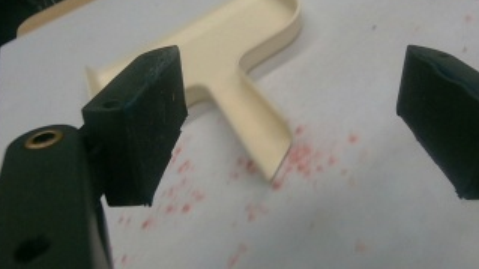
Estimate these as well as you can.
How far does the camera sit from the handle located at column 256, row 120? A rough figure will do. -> It's 21cm away.
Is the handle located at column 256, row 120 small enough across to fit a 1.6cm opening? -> no
